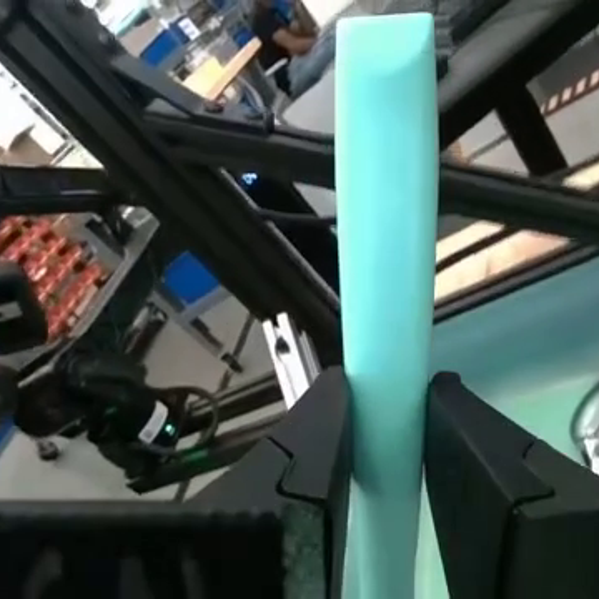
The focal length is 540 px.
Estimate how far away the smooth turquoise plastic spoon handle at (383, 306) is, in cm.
8.8
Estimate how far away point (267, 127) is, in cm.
25.1
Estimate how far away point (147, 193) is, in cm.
27.7
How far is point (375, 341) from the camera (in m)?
0.090
